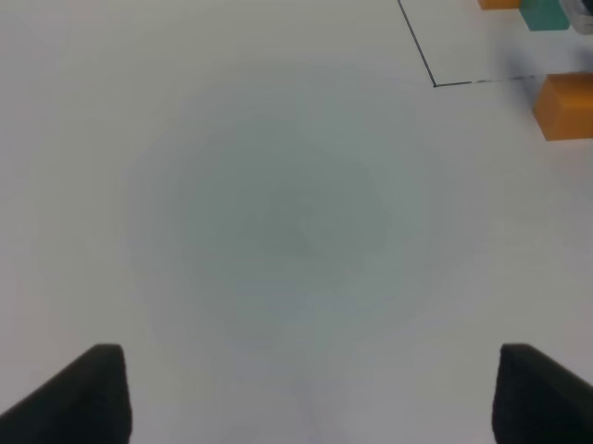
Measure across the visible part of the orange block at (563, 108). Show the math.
Real size ≈ 5.5 cm
Opposite edges: (563, 74), (563, 139)
Size in the image = 139 - 74 = 65 px
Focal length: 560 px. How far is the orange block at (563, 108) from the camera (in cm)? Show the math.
Distance = focal length * real size / size in the image = 560 * 5.5 / 65 = 47.4 cm
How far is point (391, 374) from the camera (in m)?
0.363
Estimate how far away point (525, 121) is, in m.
0.499
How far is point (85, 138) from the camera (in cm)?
48.5
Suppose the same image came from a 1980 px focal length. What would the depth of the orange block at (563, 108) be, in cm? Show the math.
Distance = focal length * real size / size in the image = 1980 * 5.5 / 65 = 167.5 cm
